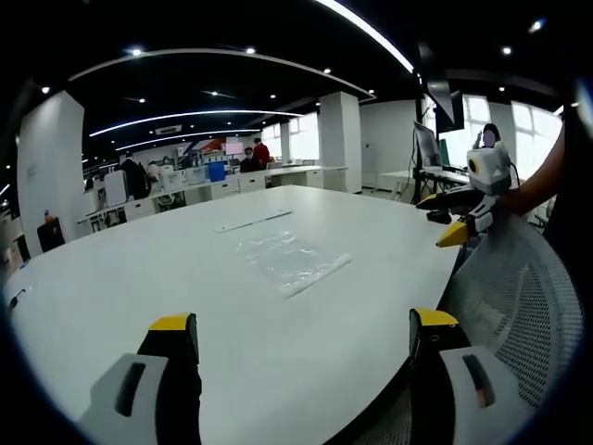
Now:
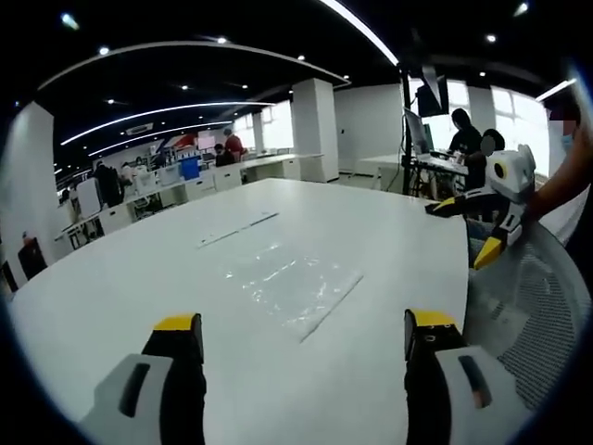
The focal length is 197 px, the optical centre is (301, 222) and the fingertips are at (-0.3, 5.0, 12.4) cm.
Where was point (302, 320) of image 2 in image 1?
[290, 285]
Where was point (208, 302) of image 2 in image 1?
[217, 278]
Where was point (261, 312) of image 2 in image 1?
[261, 281]
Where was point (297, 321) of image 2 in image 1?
[287, 285]
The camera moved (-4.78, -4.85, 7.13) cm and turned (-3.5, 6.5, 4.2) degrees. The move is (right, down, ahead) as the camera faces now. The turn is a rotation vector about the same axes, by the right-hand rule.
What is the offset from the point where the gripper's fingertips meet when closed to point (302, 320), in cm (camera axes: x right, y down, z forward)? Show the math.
Same point in image 1: (290, 285)
Lens distortion: too large to triangulate
Depth ≈ 25.7 cm
Right of the camera ≈ 0.1 cm
Down from the camera ≈ 14.0 cm
From the fingertips = (right, down, depth) - fingertips = (0.1, 14.0, 25.7) - (-0.3, 5.0, 12.4) = (0.4, 9.0, 13.3) cm
Between the fingers? no
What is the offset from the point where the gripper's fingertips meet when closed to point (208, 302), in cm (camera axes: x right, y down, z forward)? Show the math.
Same point in image 1: (217, 278)
Lens distortion: too large to triangulate
Depth ≈ 29.6 cm
Right of the camera ≈ -16.2 cm
Down from the camera ≈ 13.9 cm
From the fingertips = (right, down, depth) - fingertips = (-16.2, 13.9, 29.6) - (-0.3, 5.0, 12.4) = (-15.9, 8.9, 17.2) cm
Between the fingers? no
